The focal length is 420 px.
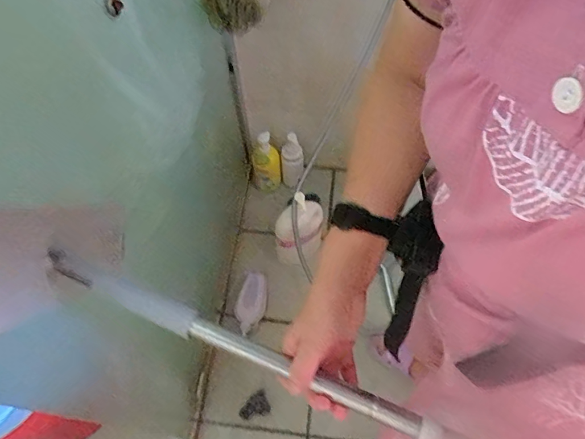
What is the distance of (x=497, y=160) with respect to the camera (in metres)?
0.23

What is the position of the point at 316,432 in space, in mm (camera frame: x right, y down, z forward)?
(65, 573, 1135)

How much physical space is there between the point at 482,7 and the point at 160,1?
0.64 meters

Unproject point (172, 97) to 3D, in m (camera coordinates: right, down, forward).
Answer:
(-0.233, -0.237, 0.818)

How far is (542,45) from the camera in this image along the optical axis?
0.622 ft

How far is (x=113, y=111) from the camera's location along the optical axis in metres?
0.66

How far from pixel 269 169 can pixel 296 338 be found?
40.56 inches

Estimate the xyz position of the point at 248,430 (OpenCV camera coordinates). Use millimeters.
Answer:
(-118, 575, 1147)

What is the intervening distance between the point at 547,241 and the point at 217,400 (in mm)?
1115

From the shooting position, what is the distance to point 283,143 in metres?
1.38

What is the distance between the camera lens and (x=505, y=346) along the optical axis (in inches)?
13.04

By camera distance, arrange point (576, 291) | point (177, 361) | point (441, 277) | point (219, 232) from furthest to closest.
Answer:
point (219, 232) > point (177, 361) > point (441, 277) > point (576, 291)

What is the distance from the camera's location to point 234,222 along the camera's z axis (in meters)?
1.38

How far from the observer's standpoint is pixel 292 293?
1432 millimetres

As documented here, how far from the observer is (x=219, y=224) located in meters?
1.33

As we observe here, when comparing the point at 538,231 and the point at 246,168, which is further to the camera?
the point at 246,168

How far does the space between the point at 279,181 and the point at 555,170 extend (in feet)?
4.11

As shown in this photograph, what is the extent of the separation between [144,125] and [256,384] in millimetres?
794

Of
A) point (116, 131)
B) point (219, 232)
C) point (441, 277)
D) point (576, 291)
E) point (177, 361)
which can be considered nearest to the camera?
point (576, 291)

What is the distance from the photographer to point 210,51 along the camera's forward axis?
97.4 centimetres

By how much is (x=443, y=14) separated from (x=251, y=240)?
1.21 m

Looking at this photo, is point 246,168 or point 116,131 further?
point 246,168

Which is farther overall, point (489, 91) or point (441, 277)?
point (441, 277)
